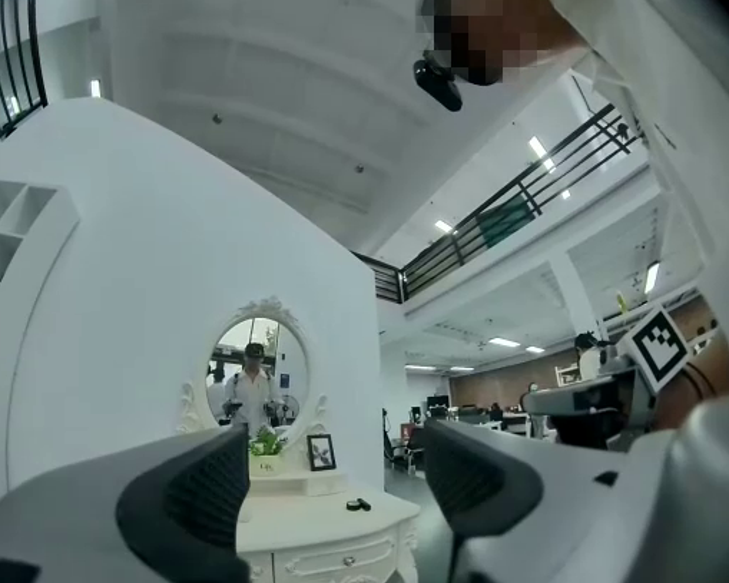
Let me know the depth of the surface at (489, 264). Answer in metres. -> That's 2.813 metres.
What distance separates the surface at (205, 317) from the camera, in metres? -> It's roughly 0.806 metres from the lens.
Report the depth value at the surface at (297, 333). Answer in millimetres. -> Close to 1013 millimetres.
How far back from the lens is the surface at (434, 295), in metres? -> Somewhere near 3.425 metres.
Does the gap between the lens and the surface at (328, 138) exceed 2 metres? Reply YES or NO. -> YES
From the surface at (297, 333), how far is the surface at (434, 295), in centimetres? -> ~282.0 centimetres
